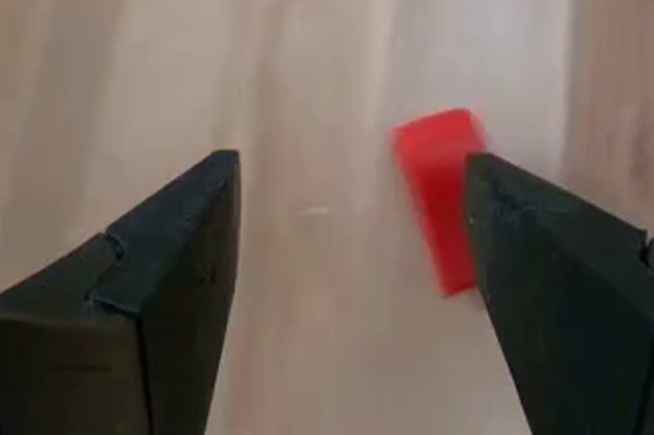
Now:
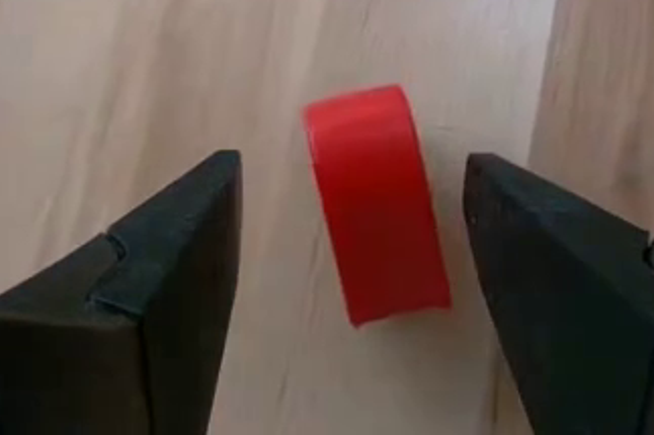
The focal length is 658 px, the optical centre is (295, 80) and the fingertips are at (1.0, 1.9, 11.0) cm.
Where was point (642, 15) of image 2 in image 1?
[635, 40]
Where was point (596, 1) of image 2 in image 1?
[598, 32]
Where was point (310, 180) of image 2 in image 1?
[399, 185]
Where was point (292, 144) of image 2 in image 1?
[373, 158]
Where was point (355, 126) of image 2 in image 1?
[433, 141]
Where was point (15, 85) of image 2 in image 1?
[139, 126]
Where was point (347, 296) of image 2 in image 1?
[441, 270]
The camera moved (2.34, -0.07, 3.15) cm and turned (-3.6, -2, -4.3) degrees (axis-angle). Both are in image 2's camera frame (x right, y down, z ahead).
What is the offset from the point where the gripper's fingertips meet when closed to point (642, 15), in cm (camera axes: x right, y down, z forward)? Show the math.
In image 1: (635, 40)
Lens distortion: small
With the camera's turn undone = (635, 40) rotated by (3.6, 2, 4.3) degrees = (670, 24)
Shift in x = 670 − 642 = 28 px
Pixels from centre = 670 − 295 = 375 px
Depth = (focal length × move right − pixels from centre × move ahead) / shift = (658 × 2.34 − 375 × 3.15) / 28 = (1539.72 − 1181.25) / 28 = 358.47 / 28 = 12.8 cm
Right of the camera = (x − centre x) × depth / focal length = (642 − 295) × 12.8 / 658 = 6.8 cm
Down from the camera = (y − centre y) × depth / focal length = (15 − 80) × 12.8 / 658 = -1.3 cm
Offset = (right, down, depth) − fingertips = (6.8, -1.3, 12.8) − (1.0, 1.9, 11.0) = (5.8, -3.2, 1.8) cm
Between the fingers? no
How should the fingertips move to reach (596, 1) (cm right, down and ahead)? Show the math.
In image 1: (598, 32)
Lens distortion: small
With the camera's turn undone = (598, 32) rotated by (3.6, 2, 4.3) degrees = (632, 13)
Shift in x = 632 − 596 = 36 px
Pixels from centre = 632 − 295 = 337 px
Depth = (focal length × move right − pixels from centre × move ahead) / shift = (658 × 2.34 − 337 × 3.15) / 36 = (1539.72 − 1061.55) / 36 = 478.17 / 36 = 13.3 cm
Right of the camera = (x − centre x) × depth / focal length = (596 − 295) × 13.3 / 658 = 6.1 cm
Down from the camera = (y − centre y) × depth / focal length = (1 − 80) × 13.3 / 658 = -1.6 cm
Offset = (right, down, depth) − fingertips = (6.1, -1.6, 13.3) − (1.0, 1.9, 11.0) = (5.1, -3.5, 2.3) cm
Between the fingers? no
